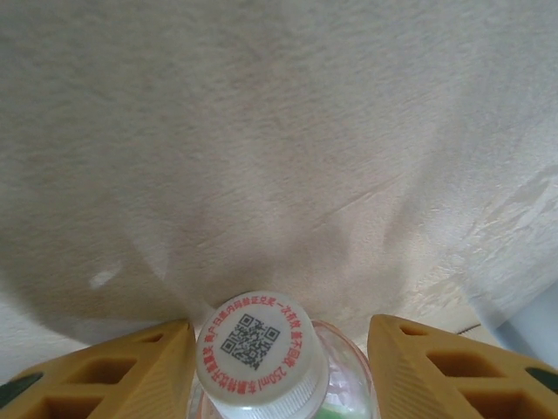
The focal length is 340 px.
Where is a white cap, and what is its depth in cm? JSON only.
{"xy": [262, 364], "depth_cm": 7.4}
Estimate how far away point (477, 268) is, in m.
0.179
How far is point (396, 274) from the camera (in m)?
0.133
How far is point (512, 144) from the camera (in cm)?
8.9
